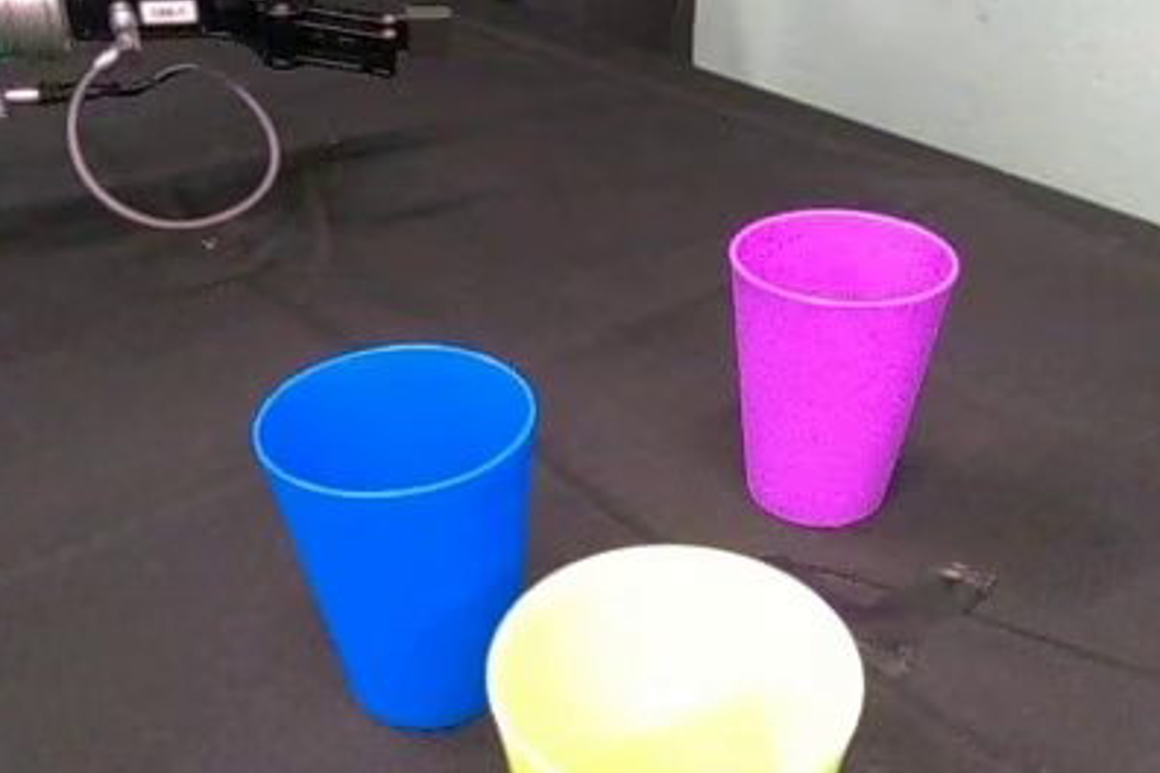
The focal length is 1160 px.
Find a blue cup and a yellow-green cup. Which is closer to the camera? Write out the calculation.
Blue cup: at (391, 446), depth ~ 29.8 cm
Yellow-green cup: at (678, 689), depth ~ 22.9 cm
Depths: 22.9 < 29.8
Closer: yellow-green cup
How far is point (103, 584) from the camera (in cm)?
34.3
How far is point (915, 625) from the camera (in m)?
0.322
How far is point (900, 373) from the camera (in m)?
0.321
